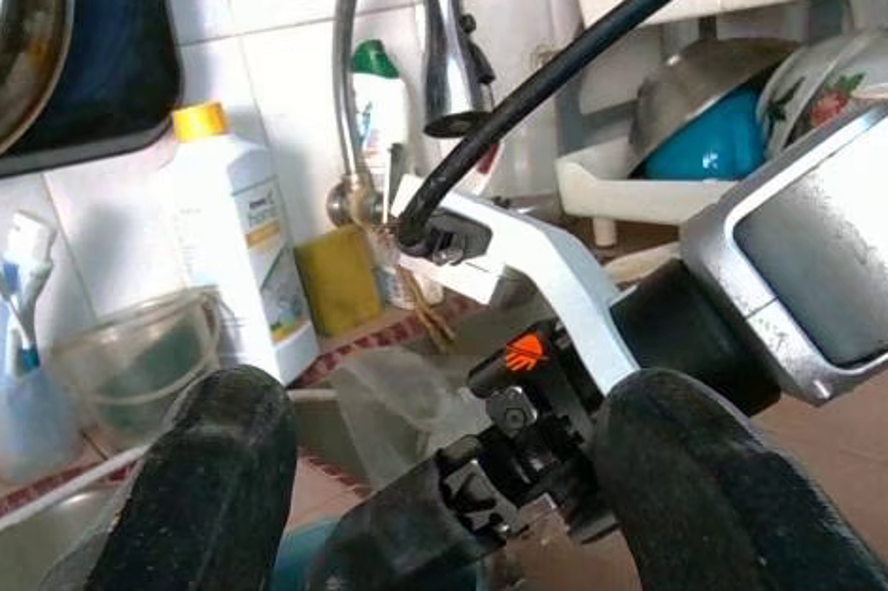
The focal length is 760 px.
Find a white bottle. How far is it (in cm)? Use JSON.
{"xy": [223, 204], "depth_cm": 56.4}
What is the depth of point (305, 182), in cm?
70.8
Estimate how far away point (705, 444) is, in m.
0.080
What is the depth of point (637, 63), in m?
0.833
